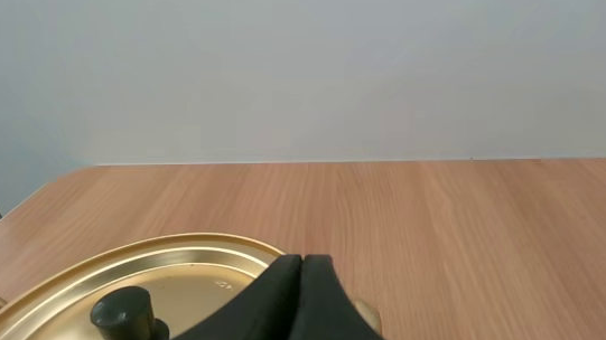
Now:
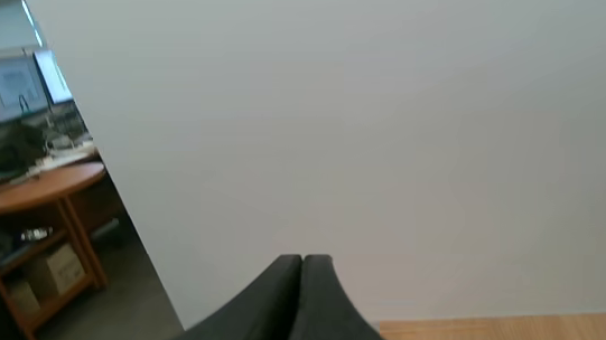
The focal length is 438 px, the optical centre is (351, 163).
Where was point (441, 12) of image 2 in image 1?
out of view
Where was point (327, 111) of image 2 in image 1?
out of view
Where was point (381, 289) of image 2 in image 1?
[231, 122]
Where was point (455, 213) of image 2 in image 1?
[321, 28]
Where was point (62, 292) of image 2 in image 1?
out of view
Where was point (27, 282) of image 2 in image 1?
out of view
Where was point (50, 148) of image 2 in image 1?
out of view
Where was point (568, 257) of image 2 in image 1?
[435, 95]
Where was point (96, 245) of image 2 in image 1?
out of view
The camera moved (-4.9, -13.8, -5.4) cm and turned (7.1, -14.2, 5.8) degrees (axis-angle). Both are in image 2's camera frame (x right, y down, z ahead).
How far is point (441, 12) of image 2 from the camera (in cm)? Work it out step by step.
In image 1: out of view, so can't triangulate
Depth: about 41.1 cm
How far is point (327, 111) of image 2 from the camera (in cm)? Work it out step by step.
In image 1: out of view, so can't triangulate
Depth: about 47.3 cm
